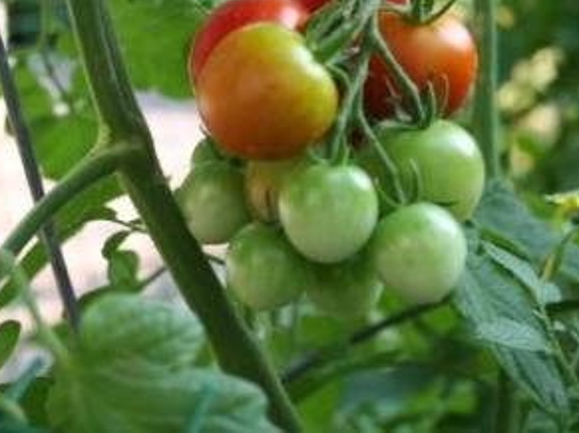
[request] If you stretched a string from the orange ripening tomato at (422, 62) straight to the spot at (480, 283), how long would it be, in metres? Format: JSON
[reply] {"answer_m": 0.069}
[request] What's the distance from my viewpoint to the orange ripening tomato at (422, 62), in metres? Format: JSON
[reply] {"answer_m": 0.556}
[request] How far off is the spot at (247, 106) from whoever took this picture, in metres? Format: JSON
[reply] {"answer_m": 0.519}
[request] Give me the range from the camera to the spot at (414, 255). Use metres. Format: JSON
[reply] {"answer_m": 0.527}
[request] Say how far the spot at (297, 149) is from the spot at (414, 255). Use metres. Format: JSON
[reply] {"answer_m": 0.034}
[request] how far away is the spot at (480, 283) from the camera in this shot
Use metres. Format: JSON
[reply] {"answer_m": 0.596}
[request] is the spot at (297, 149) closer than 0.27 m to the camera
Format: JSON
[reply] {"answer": false}
